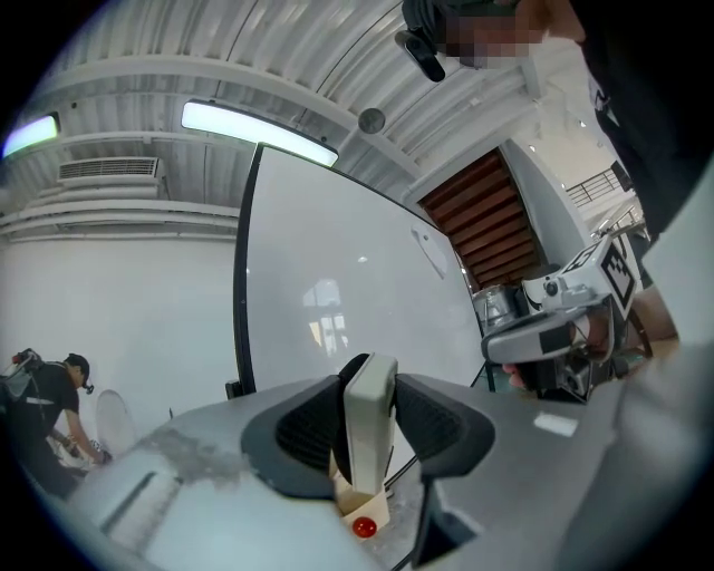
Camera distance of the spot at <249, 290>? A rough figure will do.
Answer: 24 cm
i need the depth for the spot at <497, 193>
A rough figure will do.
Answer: 168 cm
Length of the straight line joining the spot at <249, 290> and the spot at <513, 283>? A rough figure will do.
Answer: 358 cm
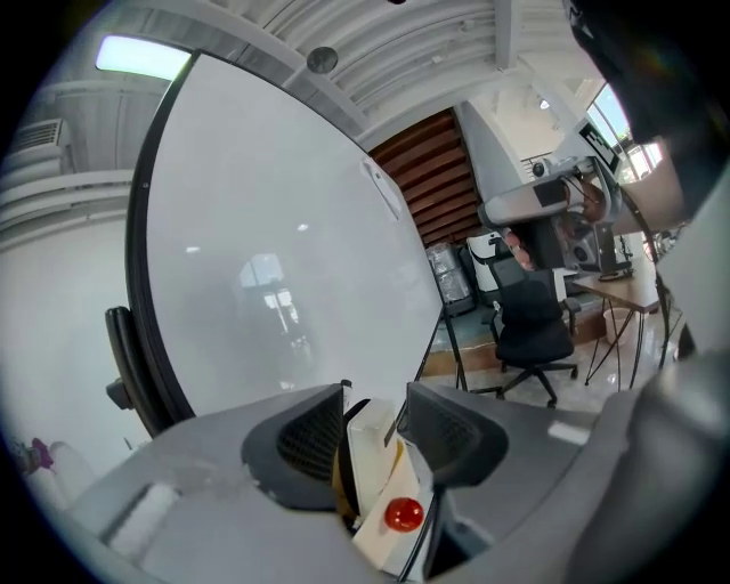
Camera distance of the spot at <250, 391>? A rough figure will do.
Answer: 13 cm
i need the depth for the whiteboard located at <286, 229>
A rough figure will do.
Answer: 22 cm
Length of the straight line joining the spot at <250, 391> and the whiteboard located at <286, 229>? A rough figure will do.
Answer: 20 cm
